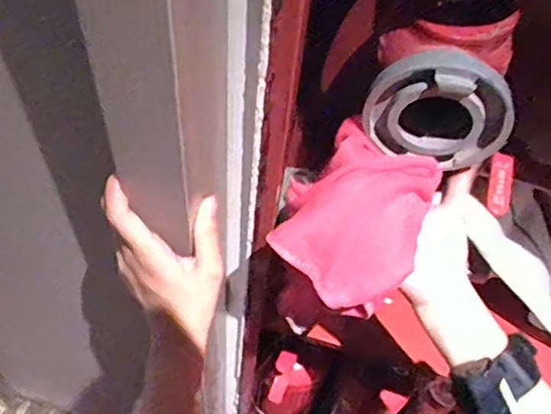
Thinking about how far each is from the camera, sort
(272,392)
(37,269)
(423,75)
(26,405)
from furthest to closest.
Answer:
(26,405), (37,269), (272,392), (423,75)

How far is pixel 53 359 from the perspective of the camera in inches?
52.37

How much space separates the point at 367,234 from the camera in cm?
42.2

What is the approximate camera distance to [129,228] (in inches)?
14.89

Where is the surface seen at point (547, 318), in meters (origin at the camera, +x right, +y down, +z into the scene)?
(0.319, 0.131, 0.656)

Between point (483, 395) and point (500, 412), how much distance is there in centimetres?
1.6

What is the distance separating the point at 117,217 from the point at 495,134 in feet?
0.899

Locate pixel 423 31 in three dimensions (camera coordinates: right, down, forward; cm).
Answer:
(10.9, -12.8, 41.0)

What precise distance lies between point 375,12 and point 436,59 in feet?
0.561

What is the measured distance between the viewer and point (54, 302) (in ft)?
4.146

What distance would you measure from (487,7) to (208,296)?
0.974 ft

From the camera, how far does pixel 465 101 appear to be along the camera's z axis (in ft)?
1.264

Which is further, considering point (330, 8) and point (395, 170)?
point (330, 8)

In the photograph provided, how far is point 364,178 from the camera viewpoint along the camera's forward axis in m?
0.421

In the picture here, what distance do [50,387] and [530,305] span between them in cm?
115.7

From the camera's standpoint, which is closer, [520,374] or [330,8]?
[520,374]

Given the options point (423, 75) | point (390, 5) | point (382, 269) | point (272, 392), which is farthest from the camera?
point (272, 392)

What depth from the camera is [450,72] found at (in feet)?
1.226

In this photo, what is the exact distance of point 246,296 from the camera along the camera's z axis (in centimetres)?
62.5

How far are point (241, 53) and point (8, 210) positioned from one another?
92.5 centimetres

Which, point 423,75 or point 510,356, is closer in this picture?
point 423,75

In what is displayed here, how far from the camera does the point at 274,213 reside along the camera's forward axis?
48.5 centimetres

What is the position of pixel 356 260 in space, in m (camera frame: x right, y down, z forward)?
(0.061, 0.040, 0.423)
